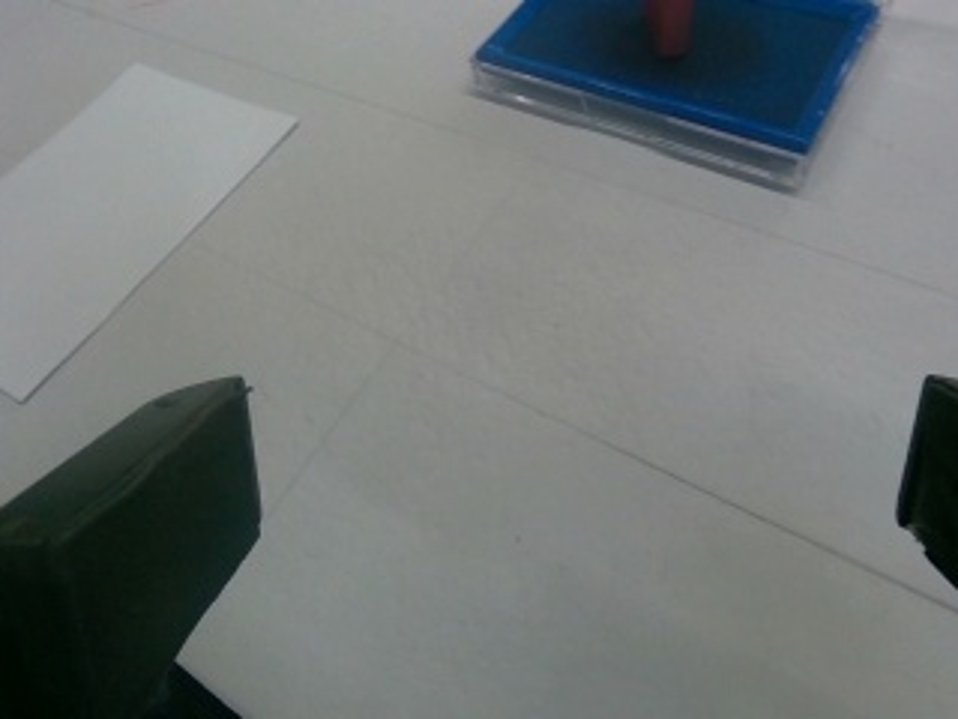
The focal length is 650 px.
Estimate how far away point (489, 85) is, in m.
0.266
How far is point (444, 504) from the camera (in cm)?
18.3
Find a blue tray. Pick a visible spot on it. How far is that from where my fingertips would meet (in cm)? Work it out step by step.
Where the fingertips would meet: at (567, 408), depth ≈ 11.2 cm
Blue tray: at (678, 70), depth ≈ 23.9 cm
Forward = object depth - fingertip depth = 23.9 - 11.2 = 12.7 cm
Right of the fingertips ≈ 5.1 cm
Down from the fingertips ≈ -11.6 cm
Straight-line distance = √(forward² + right² + down²) = √(12.7² + 5.1² + (-11.6)²) = 17.9 cm
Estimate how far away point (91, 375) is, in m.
0.221
